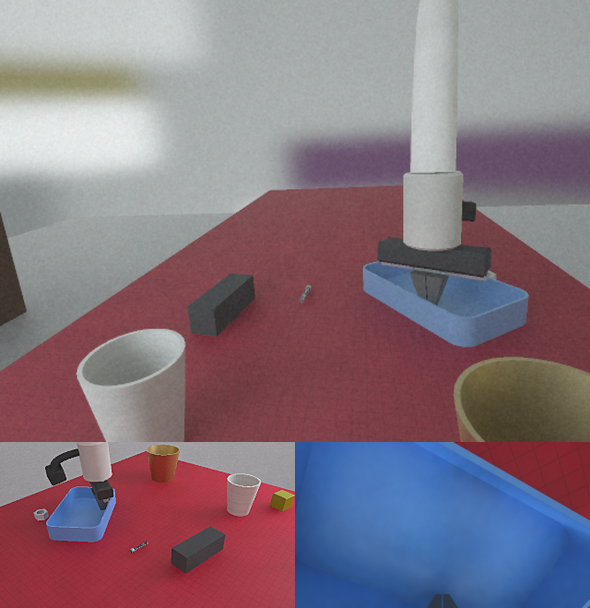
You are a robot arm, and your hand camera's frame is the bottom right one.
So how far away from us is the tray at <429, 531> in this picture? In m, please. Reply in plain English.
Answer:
0.097 m or so.
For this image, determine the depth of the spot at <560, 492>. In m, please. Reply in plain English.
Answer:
It's roughly 0.095 m from the lens.
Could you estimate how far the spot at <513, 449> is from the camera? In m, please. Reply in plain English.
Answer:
Around 0.087 m.
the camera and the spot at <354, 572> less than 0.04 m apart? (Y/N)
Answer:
N
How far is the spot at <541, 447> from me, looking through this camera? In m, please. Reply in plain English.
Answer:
That's 0.087 m.
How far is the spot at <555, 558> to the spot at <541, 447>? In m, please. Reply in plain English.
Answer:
Approximately 0.075 m.
